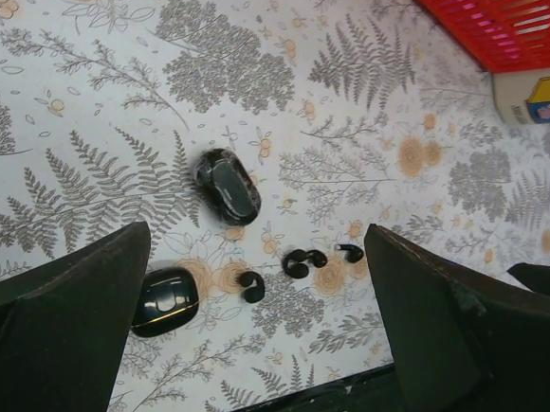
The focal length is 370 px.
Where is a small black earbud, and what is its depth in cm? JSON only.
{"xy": [254, 294], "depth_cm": 31.4}
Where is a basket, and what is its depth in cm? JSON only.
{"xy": [505, 8], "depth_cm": 38.5}
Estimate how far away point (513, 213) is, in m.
0.550
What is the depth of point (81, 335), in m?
0.095
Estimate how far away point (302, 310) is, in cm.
35.2
